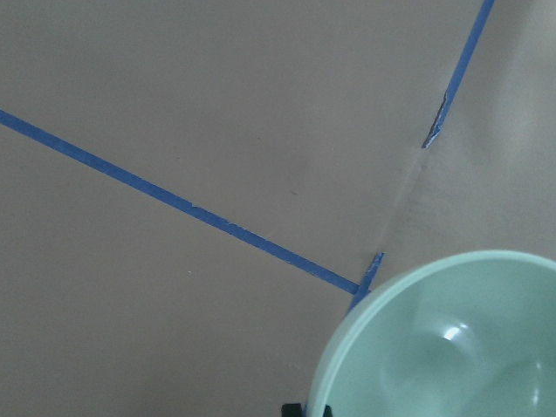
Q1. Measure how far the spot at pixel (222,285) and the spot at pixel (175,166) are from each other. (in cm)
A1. 10.9

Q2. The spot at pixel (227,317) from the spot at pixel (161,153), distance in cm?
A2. 15.0

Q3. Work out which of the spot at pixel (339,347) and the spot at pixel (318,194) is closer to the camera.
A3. spot at pixel (339,347)

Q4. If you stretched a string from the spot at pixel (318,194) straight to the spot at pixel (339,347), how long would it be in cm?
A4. 20.7

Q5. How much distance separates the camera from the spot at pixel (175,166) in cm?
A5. 34.6

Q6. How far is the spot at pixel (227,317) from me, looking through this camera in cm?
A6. 34.4

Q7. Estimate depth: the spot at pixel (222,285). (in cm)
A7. 34.5

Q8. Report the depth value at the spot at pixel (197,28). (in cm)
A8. 35.7

